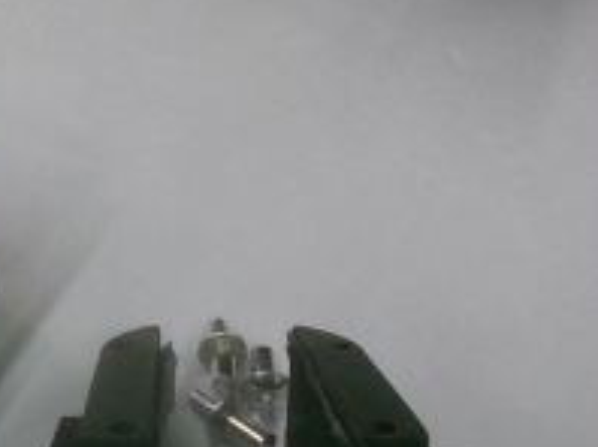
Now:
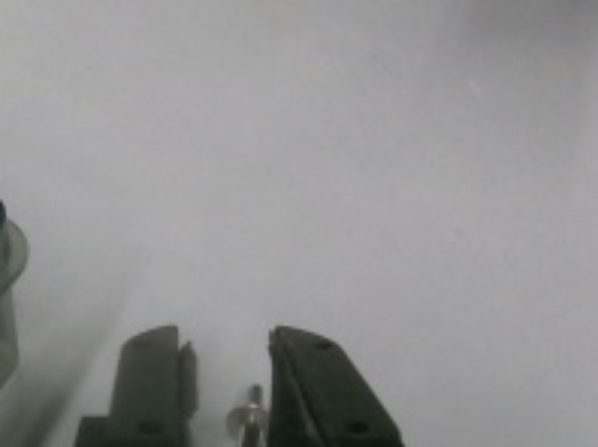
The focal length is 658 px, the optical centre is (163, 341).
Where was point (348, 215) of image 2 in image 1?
[317, 171]
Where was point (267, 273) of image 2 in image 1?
[232, 222]
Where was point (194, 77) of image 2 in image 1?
[175, 52]
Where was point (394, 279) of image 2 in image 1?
[359, 228]
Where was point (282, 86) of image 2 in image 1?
[260, 58]
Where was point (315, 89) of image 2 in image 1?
[292, 60]
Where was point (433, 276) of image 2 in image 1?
[399, 225]
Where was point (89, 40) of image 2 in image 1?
[76, 24]
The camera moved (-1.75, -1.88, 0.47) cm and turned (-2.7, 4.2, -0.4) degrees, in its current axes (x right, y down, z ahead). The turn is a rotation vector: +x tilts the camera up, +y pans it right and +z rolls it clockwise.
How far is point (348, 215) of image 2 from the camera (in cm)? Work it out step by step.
In image 1: (317, 171)
Lens distortion: small
Without the rotation = (317, 171) rotated by (2.7, -4.2, 0.4) degrees = (270, 141)
Disparity in x = 270 - 348 = -78 px
Pixels from centre = 270 - 163 = 107 px
Depth = (focal length · move right - pixels from centre · move ahead) / disparity = (658 · (-1.75) - 107 · 0.47) / (-78) = (-1151.5 - 50.29) / (-78) = -1201.79 / (-78) = 15.4 cm
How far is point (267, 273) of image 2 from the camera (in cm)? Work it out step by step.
In image 1: (232, 222)
Lens distortion: small
Without the rotation = (232, 222) rotated by (2.7, -4.2, 0.4) degrees = (185, 191)
Disparity in x = 185 - 267 = -82 px
Pixels from centre = 185 - 163 = 22 px
Depth = (focal length · move right - pixels from centre · move ahead) / disparity = (658 · (-1.75) - 22 · 0.47) / (-82) = (-1151.5 - 10.34) / (-82) = -1161.84 / (-82) = 14.2 cm
